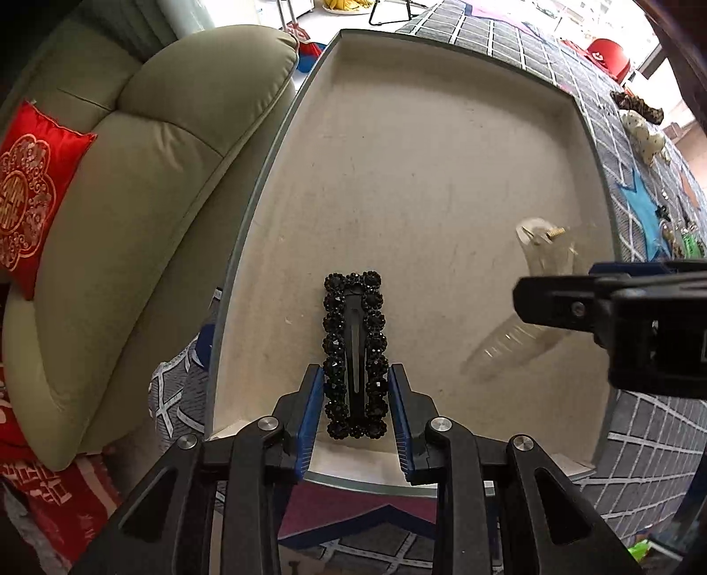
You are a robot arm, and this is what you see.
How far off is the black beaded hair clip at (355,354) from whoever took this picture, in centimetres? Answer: Depth: 12.2cm.
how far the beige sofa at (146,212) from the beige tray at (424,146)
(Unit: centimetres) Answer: Just about 35.4cm.
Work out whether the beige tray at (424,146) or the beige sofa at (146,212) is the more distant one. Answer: The beige sofa sits farther back.
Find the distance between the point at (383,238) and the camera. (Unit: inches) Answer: Somewhere near 5.5in.
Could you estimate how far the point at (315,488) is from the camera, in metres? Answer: 0.123m.
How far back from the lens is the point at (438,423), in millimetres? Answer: Approximately 76mm.
